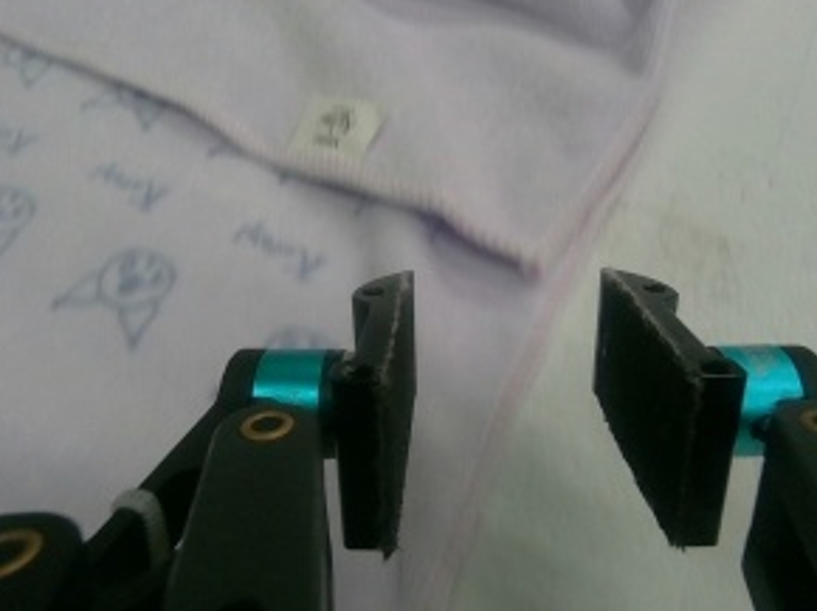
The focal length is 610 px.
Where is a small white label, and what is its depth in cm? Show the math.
Pixel: (342, 122)
Opposite edges: (302, 122), (374, 130)
Apparent size = sqrt((374 - 302)**2 + (130 - 122)**2) = 72 px
Physical size ~ 2.4 cm
Depth = focal length * physical size / apparent size = 610 * 2.4 / 72 = 20.3 cm
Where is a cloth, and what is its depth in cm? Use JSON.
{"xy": [497, 57], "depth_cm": 21.0}
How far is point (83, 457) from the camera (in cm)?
13.2
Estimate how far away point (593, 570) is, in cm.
11.6
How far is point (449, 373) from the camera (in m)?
0.141
